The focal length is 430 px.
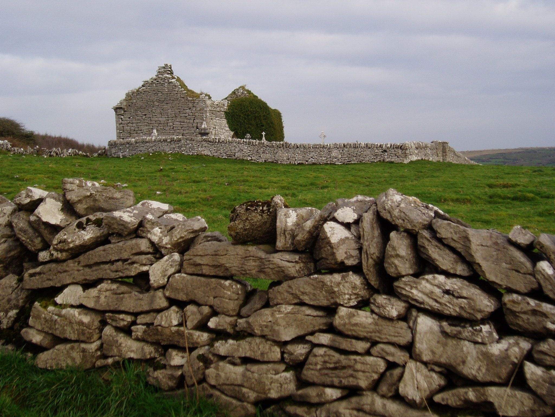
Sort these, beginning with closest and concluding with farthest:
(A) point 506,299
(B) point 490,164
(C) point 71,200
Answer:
(A) point 506,299 → (C) point 71,200 → (B) point 490,164

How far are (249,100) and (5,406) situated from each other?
1450 inches

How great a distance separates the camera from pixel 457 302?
4152 millimetres

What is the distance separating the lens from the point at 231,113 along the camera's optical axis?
39.3m

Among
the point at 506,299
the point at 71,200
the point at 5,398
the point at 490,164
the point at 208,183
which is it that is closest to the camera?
the point at 506,299

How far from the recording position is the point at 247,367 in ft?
16.0

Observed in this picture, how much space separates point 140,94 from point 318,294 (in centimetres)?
3666

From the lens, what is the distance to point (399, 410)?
165 inches

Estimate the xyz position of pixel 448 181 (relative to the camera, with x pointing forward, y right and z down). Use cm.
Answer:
(2058, 822, -128)

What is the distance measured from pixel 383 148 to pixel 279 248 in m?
27.0

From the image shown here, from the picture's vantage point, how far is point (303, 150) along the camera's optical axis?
99.0 feet

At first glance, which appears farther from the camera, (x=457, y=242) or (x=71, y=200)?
(x=71, y=200)

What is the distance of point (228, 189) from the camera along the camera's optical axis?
16.6 meters

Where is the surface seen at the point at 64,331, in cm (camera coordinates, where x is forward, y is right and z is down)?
(578, -287, 166)

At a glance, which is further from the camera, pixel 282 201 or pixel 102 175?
pixel 102 175

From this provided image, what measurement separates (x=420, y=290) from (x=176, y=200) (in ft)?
36.6

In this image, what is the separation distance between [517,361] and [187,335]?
355 centimetres

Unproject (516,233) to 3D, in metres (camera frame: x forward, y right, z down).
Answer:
(4.18, 2.32, 0.24)

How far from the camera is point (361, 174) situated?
2361cm

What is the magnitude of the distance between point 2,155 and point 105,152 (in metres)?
8.57

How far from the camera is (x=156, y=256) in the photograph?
576cm

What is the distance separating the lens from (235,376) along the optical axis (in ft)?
16.1

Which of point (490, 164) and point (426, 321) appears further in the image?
point (490, 164)
